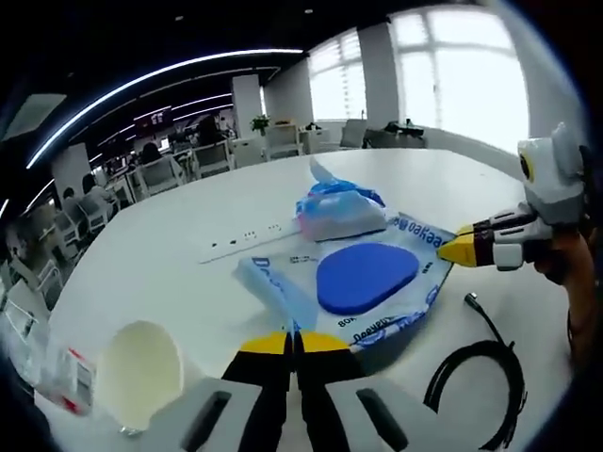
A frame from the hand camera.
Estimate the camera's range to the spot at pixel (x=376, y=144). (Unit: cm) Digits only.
217.2
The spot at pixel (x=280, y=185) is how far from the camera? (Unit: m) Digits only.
0.541
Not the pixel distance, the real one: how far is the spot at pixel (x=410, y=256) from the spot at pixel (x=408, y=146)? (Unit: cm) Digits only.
213.4
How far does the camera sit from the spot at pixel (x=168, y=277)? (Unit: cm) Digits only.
25.4
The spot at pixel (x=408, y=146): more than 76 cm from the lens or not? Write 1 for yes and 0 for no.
1
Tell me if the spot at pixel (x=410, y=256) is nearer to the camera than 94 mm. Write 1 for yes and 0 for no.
0
